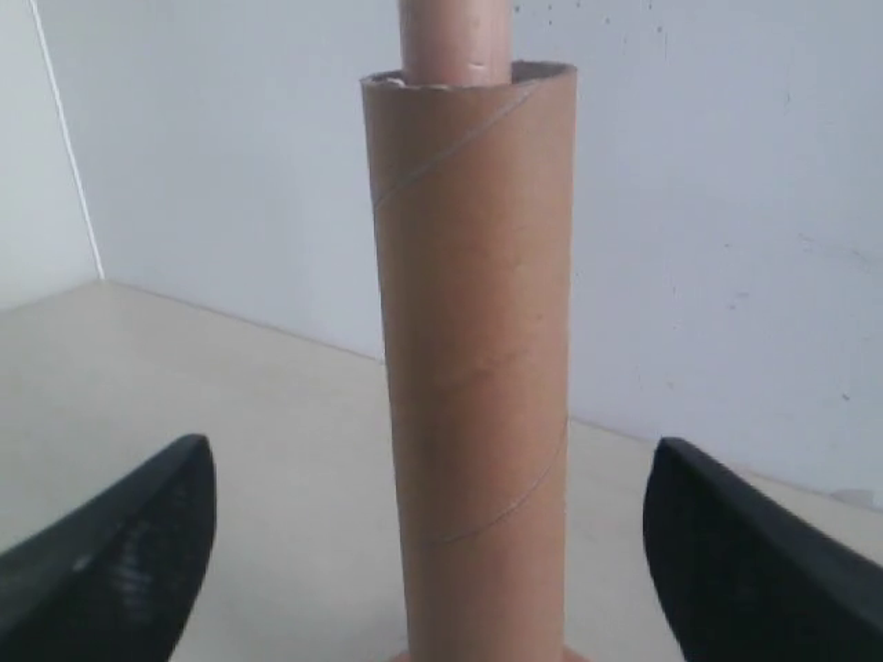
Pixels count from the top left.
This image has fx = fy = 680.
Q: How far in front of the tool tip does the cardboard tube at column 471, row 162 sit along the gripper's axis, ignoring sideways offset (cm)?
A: Around 4.4 cm to go.
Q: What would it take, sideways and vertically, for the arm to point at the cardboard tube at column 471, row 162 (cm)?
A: I'd say 0.8 cm to the right and 5.0 cm up.
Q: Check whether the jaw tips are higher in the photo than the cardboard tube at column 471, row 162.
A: No.
